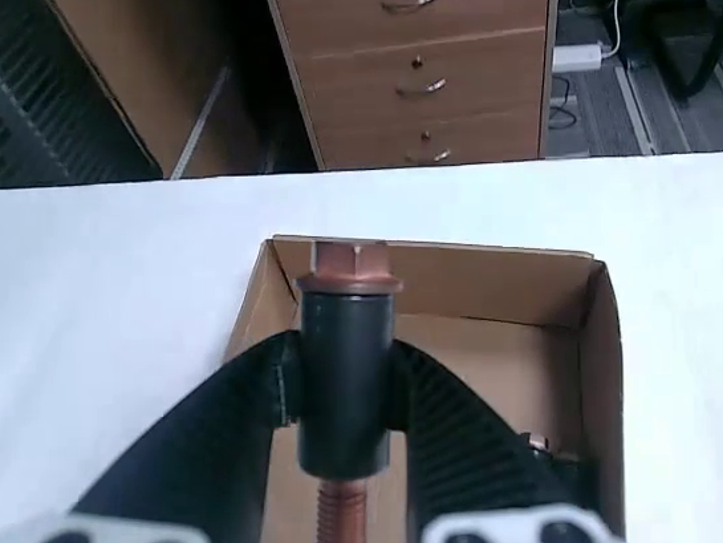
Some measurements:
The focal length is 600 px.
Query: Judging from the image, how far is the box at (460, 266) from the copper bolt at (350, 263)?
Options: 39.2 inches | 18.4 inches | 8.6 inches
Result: 8.6 inches
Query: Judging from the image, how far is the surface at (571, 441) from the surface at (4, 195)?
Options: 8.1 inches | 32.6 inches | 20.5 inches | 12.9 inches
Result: 20.5 inches
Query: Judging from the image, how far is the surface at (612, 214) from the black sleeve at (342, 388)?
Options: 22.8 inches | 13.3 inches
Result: 13.3 inches
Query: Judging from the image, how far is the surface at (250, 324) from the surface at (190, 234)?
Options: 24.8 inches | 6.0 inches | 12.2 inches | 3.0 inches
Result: 6.0 inches
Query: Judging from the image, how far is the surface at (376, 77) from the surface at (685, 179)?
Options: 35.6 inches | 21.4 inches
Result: 35.6 inches
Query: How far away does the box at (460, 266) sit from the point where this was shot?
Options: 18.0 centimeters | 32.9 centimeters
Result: 32.9 centimeters
